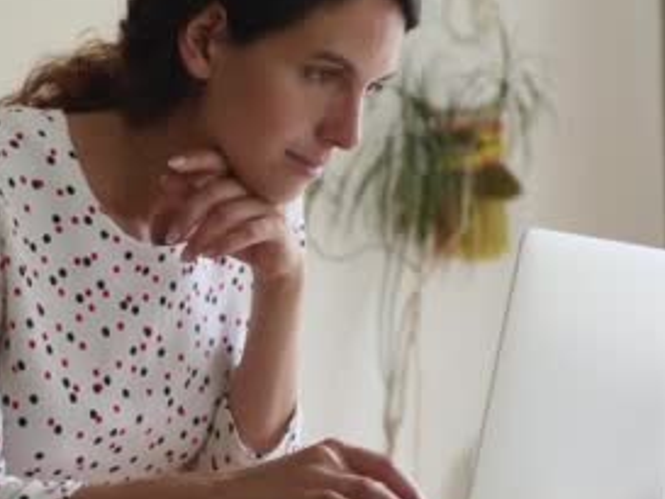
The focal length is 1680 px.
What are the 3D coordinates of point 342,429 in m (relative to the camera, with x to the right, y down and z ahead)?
(0.02, 0.41, 3.86)

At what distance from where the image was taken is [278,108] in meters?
1.46

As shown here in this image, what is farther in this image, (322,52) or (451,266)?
(451,266)

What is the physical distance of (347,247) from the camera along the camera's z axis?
3.90m

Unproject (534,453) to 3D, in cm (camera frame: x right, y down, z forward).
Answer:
(14, 15, 121)

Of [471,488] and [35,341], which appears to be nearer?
[471,488]

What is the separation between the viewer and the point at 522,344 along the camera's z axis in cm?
117

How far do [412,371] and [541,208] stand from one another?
50 centimetres

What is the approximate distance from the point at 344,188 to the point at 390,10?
240cm

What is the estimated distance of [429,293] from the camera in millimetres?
3938

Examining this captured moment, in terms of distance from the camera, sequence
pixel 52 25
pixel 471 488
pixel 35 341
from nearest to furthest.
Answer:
pixel 471 488 < pixel 35 341 < pixel 52 25

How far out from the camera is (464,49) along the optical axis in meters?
3.98

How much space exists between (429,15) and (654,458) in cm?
269

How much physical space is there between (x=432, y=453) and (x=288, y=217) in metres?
2.26

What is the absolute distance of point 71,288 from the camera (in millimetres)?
1468

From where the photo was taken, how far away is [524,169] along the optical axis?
13.1 feet

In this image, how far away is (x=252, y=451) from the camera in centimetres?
155

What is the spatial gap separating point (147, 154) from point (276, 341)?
0.73ft

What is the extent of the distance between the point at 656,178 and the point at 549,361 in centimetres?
290

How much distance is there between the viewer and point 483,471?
1147mm

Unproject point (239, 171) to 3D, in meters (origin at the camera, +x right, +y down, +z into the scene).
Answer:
(-0.08, -0.07, 1.50)

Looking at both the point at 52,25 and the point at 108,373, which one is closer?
the point at 108,373

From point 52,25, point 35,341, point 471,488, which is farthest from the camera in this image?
point 52,25
